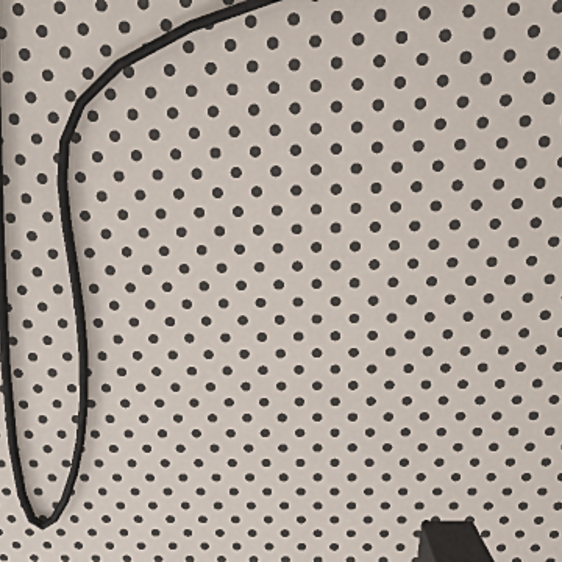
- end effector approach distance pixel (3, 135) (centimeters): 10.9
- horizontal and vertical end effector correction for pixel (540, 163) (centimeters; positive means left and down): (-9.1, -4.3)
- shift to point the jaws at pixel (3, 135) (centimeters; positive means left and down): (6.8, -5.0)
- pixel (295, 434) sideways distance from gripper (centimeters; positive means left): -2.2
